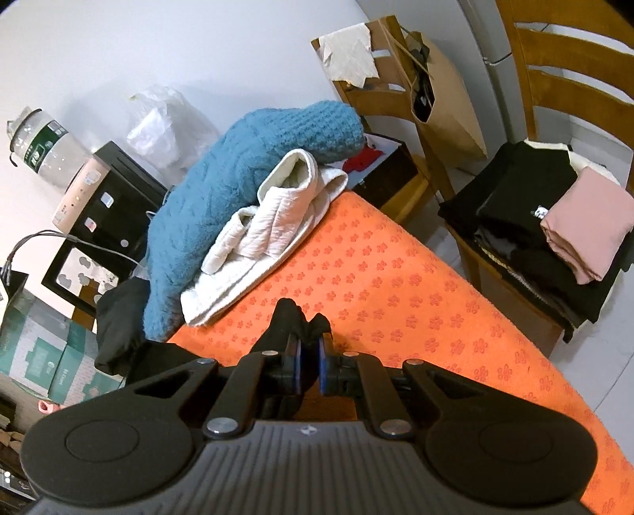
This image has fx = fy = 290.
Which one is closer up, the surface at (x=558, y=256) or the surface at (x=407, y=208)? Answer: the surface at (x=558, y=256)
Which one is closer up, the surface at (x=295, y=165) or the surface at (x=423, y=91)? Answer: the surface at (x=295, y=165)
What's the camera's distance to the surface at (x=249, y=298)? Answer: approx. 38.8 cm
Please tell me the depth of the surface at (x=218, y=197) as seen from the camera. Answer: approx. 36.1 cm
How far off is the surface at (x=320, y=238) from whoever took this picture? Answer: approx. 37.6 cm
